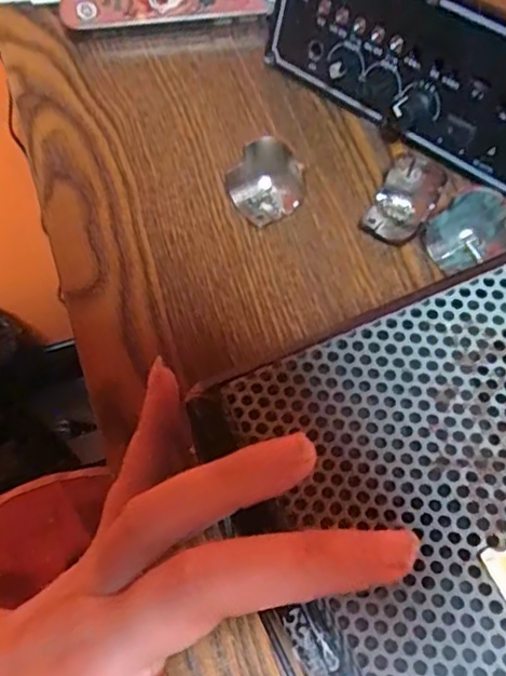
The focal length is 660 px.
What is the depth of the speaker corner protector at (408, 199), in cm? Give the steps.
Opposite edges: (427, 158), (382, 242)
Real span ≈ 4.2 cm
Apparent span = sqrt((427 - 382)^2 + (242 - 158)^2) = 95 px
Distance from the camera = focal length * real span / apparent span = 660 * 4.2 / 95 = 29.2 cm
